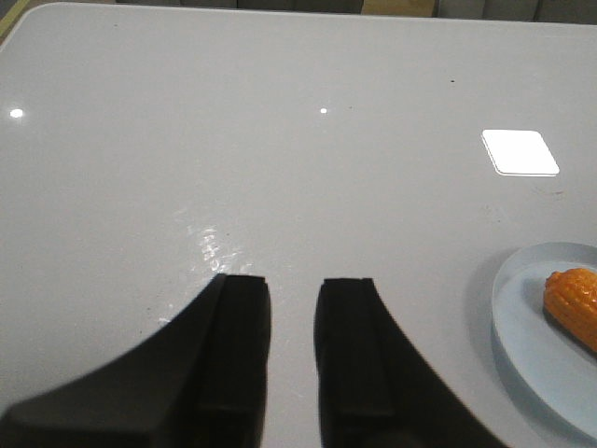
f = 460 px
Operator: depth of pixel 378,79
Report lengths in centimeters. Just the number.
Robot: 65.1
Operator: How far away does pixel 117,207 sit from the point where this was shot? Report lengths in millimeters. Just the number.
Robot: 465
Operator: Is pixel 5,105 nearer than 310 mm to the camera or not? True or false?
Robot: false
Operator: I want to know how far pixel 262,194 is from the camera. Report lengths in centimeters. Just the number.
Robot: 48.9
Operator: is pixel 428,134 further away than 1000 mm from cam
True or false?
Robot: false
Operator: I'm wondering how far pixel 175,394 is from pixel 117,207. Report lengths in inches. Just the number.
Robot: 17.0
